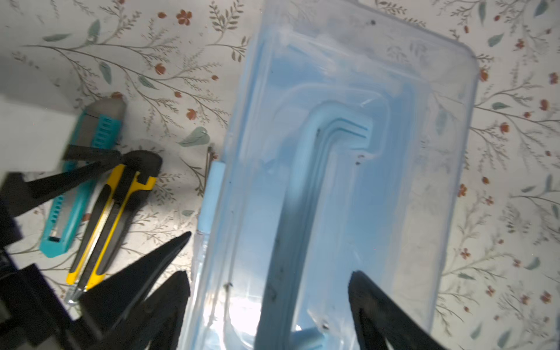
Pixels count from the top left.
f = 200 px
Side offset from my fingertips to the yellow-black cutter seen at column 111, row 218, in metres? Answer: Left 0.155 metres.
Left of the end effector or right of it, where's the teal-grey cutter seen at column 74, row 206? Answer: Left.
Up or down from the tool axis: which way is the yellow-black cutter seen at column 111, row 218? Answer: Down.
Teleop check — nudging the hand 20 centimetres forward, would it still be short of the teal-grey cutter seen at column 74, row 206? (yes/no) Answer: No.
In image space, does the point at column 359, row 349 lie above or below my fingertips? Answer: Below.
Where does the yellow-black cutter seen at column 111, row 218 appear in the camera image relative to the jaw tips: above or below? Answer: Above.
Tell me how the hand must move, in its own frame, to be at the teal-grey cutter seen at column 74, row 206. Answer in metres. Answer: Left 0.193 metres, down 0.031 metres, forward 0.100 metres.
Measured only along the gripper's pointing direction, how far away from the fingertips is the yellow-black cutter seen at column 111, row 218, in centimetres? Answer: 9.4 centimetres.
